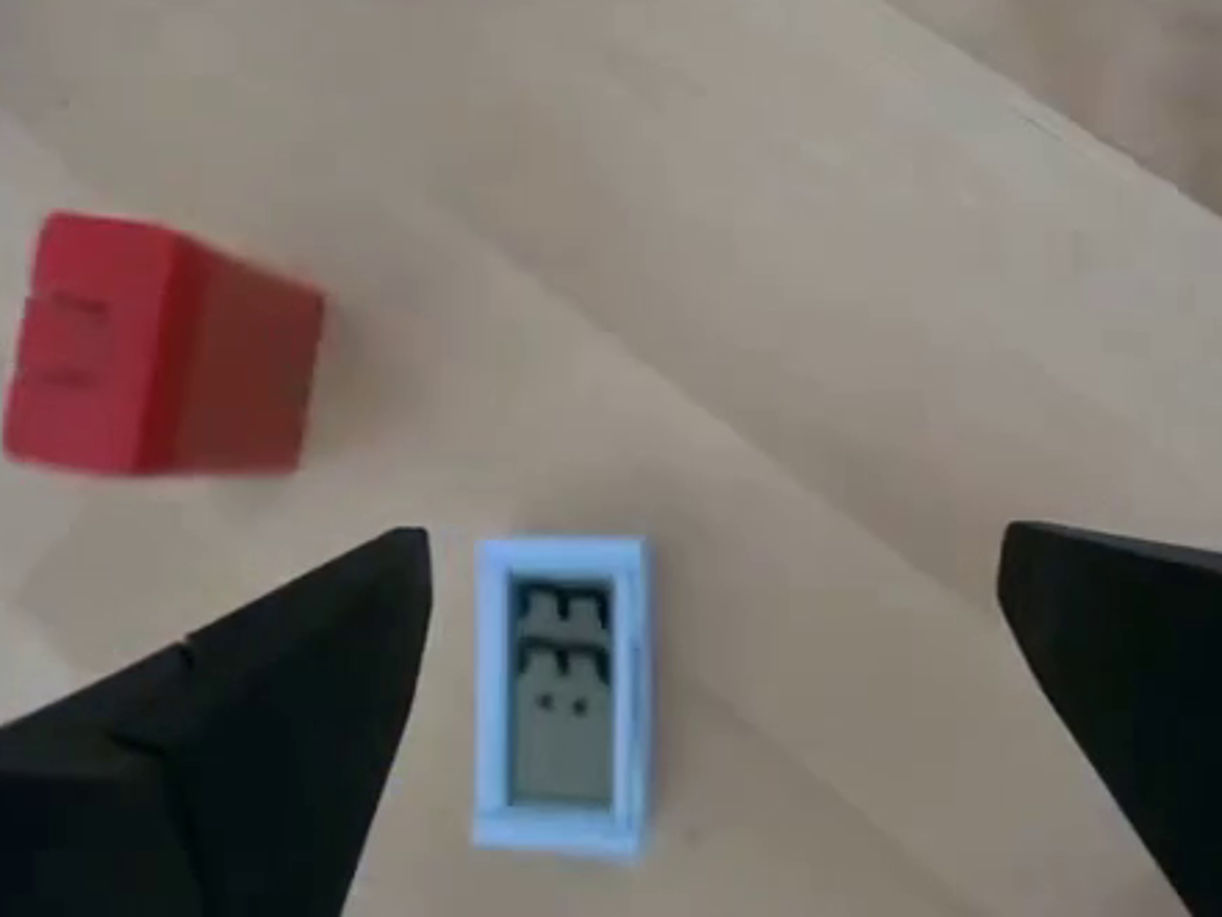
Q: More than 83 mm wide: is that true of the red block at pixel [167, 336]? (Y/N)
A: N
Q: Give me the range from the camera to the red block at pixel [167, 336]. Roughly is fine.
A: Somewhere near 16 cm.
